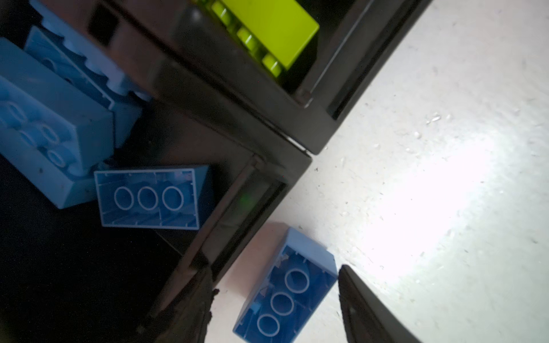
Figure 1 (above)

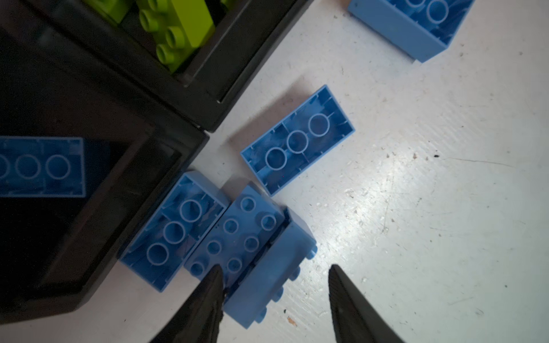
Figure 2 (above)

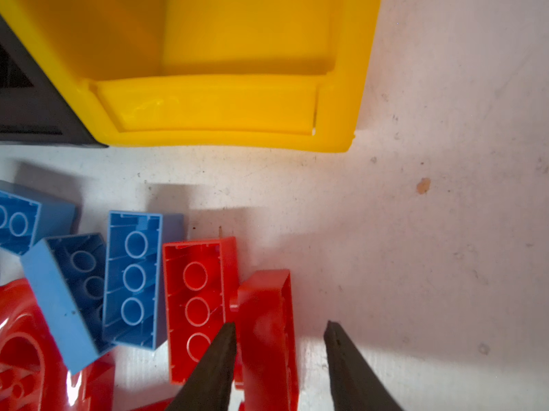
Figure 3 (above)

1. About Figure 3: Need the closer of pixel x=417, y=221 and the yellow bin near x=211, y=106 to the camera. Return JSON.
{"result": "yellow bin near x=211, y=106"}
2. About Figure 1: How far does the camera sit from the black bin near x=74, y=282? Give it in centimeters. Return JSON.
{"result_cm": 9.4}
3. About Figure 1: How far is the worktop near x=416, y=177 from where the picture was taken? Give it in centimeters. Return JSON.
{"result_cm": 10.7}
